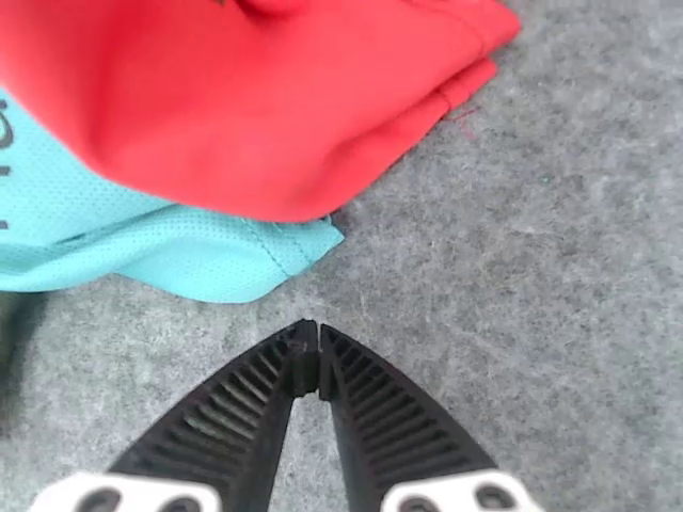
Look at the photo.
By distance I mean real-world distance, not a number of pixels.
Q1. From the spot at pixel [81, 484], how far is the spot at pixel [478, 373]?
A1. 9.4 centimeters

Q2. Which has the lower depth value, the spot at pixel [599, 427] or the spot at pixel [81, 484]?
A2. The spot at pixel [81, 484] is the nearer one.

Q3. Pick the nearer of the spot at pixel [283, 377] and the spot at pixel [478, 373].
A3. The spot at pixel [283, 377], by the look of it.

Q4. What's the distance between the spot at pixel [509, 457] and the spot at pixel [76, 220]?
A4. ~12.4 centimeters

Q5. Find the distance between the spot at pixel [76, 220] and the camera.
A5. 11.4 centimeters.

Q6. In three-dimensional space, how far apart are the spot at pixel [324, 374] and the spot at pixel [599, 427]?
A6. 7.4 centimeters

